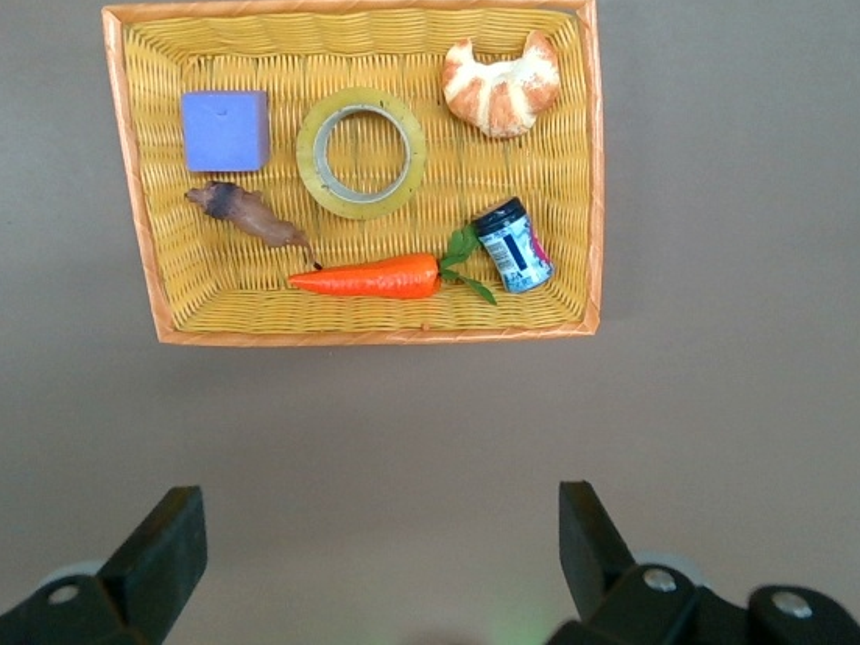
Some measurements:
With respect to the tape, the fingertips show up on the right side of the frame.
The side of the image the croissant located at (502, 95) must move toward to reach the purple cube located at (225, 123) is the left.
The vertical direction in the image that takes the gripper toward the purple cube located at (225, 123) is up.
